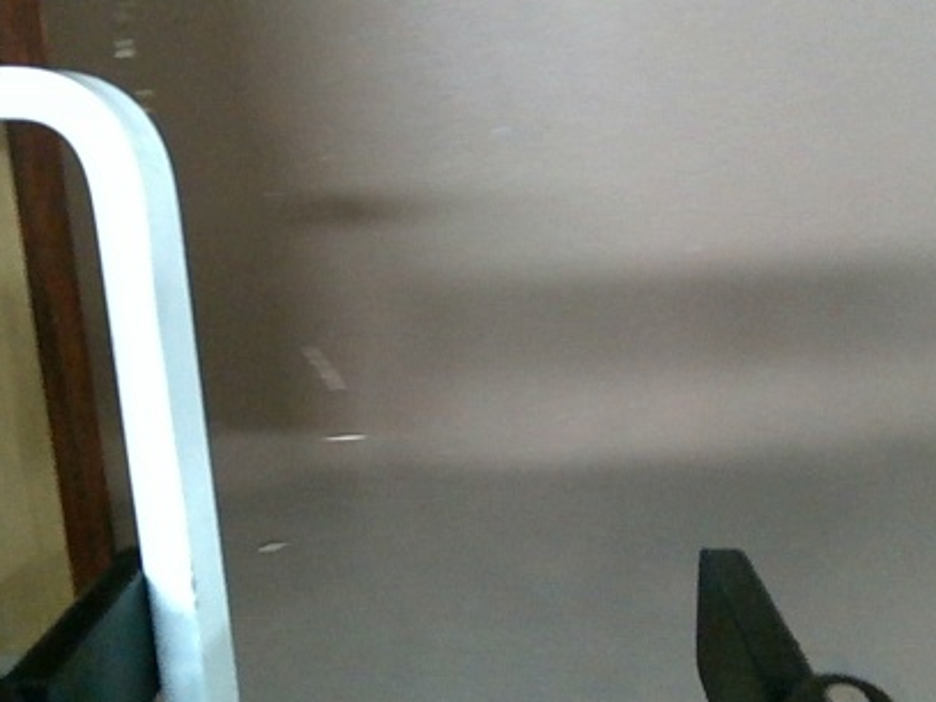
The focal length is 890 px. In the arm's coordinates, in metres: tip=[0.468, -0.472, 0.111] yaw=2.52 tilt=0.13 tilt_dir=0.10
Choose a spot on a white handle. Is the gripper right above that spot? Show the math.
White handle: at (162, 360)
Spot straight below the gripper: (499, 364)
Gap right in the image ≈ -0.035 m
Gap up in the image ≈ 0.050 m
Image right, in the arm's axes = (cos(yaw), sin(yaw)) = (cos(2.52), sin(2.52)) = (-0.813, 0.582)
Image up, in the arm's axes = (-sin(yaw), cos(yaw)) = (-0.582, -0.813)
Move = gap right * image right + gap up * image up = -0.035 * (-0.813, 0.582) + 0.050 * (-0.582, -0.813) = (-0.001, -0.061) m
Goal = tip + move = (0.468, -0.472) + (-0.001, -0.061) = (0.467, -0.533) m
Distance to move = sqrt((-0.001)^2 + (-0.061)^2) = 0.061 m
Lined up (within 0.02 m)? 0.061 >= 0.02, so no
